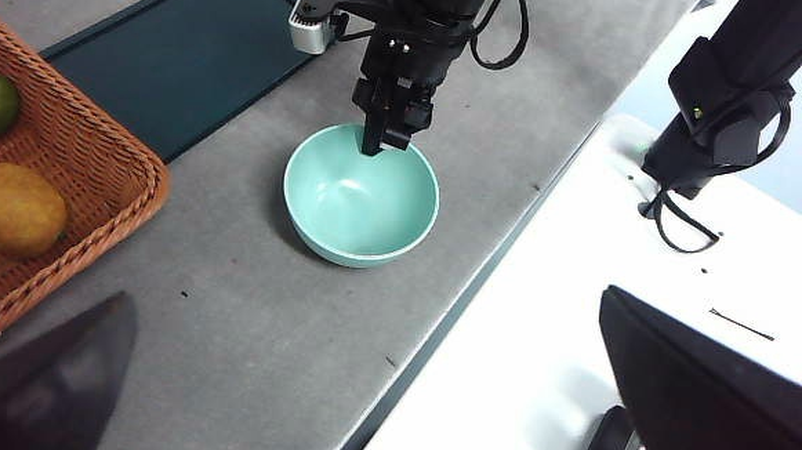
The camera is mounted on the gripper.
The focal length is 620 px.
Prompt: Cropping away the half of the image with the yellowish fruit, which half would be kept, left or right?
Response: Right.

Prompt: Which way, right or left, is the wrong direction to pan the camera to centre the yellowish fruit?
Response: Right.

